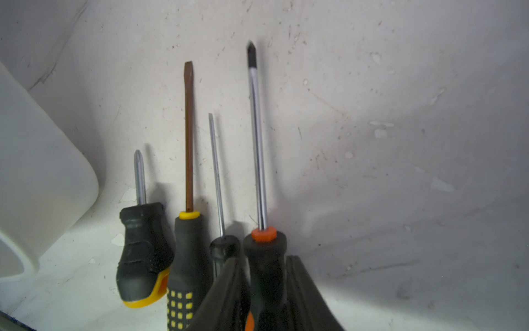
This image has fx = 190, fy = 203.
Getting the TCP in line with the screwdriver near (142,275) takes 7.7 centimetres left and 2.5 centimetres down.
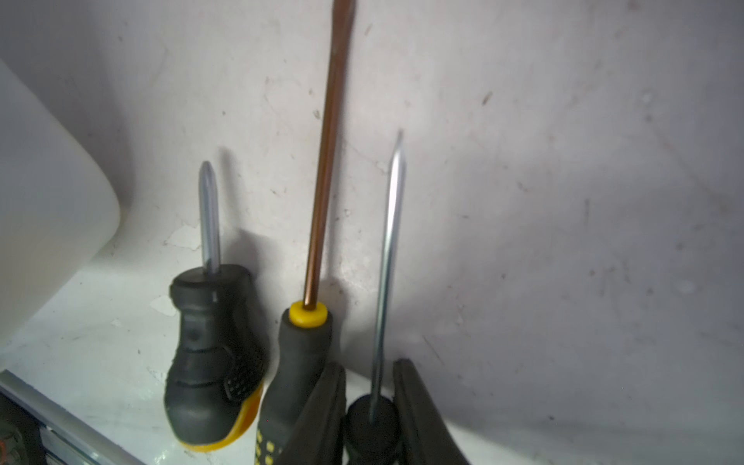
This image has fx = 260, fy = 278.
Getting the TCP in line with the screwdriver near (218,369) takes 5.4 centimetres left and 0.5 centimetres up.
